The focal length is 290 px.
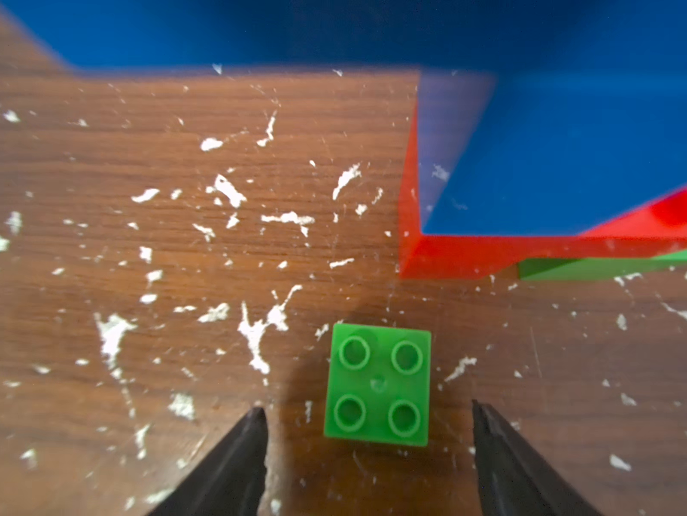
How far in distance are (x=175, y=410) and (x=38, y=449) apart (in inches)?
2.11

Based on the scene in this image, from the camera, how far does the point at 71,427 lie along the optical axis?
0.12 metres

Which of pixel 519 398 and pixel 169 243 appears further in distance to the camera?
pixel 169 243

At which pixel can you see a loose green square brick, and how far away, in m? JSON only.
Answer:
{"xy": [376, 385], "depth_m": 0.087}

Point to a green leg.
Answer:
(603,266)

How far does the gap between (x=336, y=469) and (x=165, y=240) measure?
109mm

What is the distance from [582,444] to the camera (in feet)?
0.31

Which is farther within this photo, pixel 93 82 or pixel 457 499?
pixel 93 82

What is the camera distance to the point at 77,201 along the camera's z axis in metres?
0.14

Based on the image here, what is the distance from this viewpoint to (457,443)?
3.95 inches

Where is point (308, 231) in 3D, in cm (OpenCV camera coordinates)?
(-1.4, -1.0, 12.2)

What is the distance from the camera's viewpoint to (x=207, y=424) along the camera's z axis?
0.366ft

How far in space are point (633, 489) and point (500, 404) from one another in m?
0.05

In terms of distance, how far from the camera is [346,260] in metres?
0.12

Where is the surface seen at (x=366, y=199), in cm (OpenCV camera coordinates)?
(1.0, -2.3, 12.2)

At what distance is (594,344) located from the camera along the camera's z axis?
101 millimetres

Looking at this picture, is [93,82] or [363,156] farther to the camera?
[93,82]

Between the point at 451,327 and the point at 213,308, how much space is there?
0.311ft

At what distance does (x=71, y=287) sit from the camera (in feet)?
0.42
